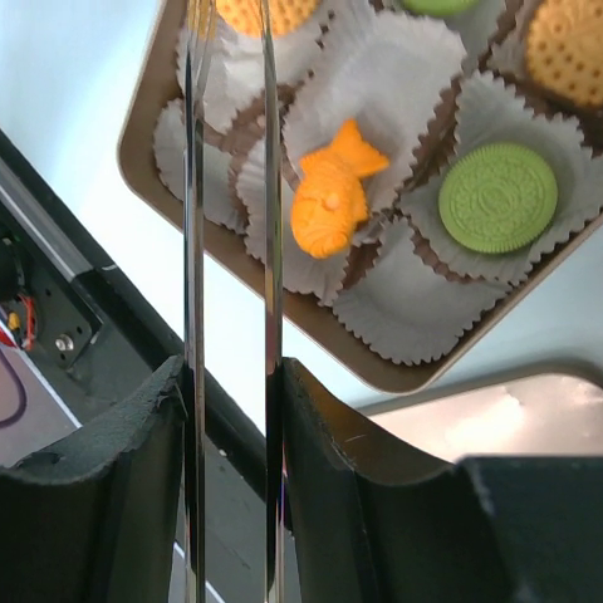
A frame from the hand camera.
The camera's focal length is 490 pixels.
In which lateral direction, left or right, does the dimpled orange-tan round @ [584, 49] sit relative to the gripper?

It's right for the dimpled orange-tan round @ [584, 49].

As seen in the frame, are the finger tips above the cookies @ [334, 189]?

No.

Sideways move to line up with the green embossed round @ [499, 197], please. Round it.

4 inches to the right to line up with the green embossed round @ [499, 197].

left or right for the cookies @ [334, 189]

Right for the cookies @ [334, 189].

